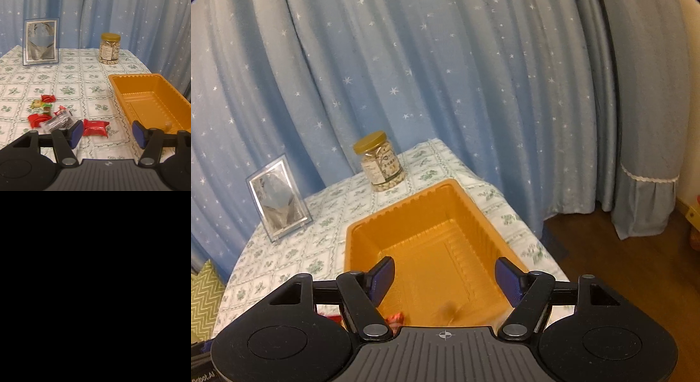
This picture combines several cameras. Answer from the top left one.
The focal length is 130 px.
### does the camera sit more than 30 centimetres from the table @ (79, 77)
yes

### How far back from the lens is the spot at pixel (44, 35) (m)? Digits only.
0.531

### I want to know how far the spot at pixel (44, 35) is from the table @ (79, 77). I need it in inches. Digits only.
10.5

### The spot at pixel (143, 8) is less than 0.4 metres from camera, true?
no

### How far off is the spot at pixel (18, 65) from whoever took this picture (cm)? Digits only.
56.2

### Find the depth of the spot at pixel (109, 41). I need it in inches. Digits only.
22.7

